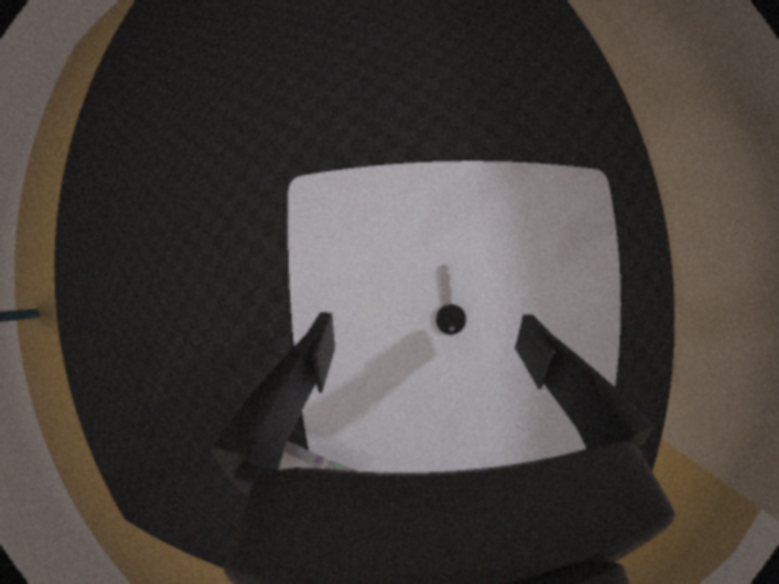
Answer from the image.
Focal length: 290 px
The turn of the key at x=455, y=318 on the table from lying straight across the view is 73°.
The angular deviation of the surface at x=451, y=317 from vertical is 90°.
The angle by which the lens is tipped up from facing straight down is 5°.
